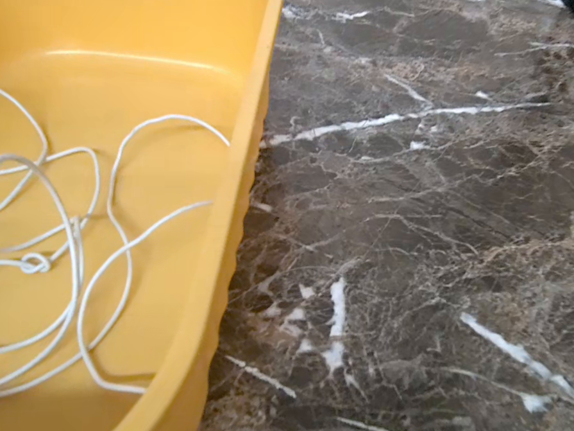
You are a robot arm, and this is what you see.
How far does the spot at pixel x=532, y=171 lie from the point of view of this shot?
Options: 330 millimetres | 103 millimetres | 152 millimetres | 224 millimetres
224 millimetres

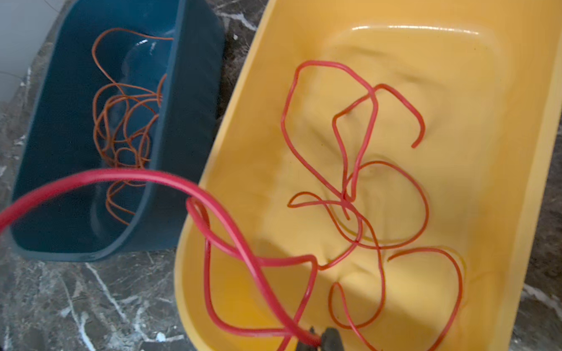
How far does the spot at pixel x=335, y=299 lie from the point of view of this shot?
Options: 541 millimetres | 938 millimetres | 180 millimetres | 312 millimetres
180 millimetres

